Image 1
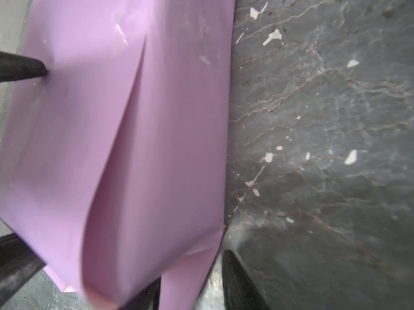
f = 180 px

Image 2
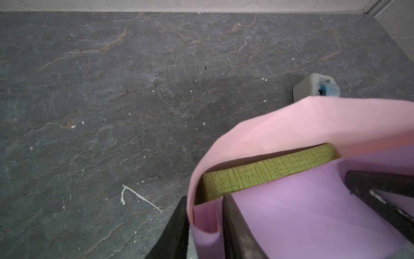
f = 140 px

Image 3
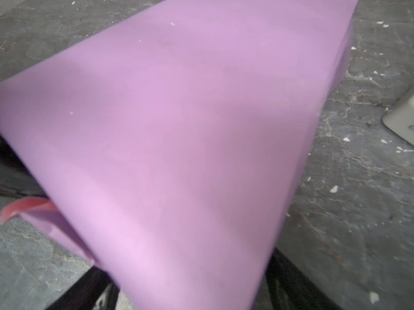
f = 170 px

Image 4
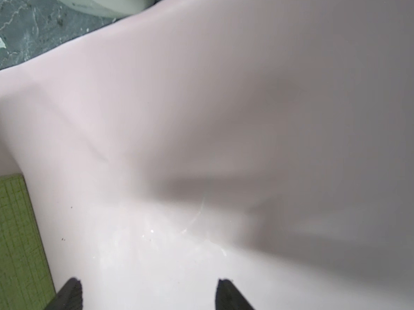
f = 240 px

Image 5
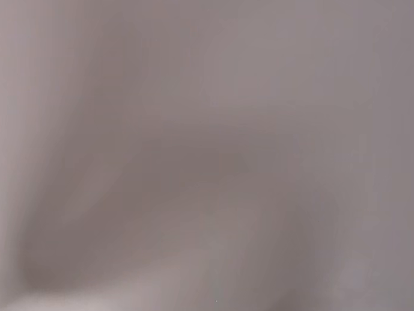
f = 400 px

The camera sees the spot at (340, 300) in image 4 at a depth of 12 cm.
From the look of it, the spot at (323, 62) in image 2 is 36 cm from the camera.
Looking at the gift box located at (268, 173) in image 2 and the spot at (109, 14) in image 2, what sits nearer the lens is the gift box located at (268, 173) in image 2.
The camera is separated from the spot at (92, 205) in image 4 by 13 cm.
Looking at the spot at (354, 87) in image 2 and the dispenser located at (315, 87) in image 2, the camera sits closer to the dispenser located at (315, 87) in image 2.
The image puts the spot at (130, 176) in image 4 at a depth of 12 cm.
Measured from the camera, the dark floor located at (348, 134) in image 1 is 9 cm away.
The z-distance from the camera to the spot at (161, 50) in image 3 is 10 cm.
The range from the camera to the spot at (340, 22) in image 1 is 10 cm.
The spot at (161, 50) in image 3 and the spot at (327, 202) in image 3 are 15 cm apart.
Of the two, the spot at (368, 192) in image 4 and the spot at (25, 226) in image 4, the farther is the spot at (25, 226) in image 4.
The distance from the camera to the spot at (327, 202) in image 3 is 14 cm.
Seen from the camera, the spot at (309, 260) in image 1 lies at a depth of 9 cm.
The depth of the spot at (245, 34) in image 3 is 11 cm.
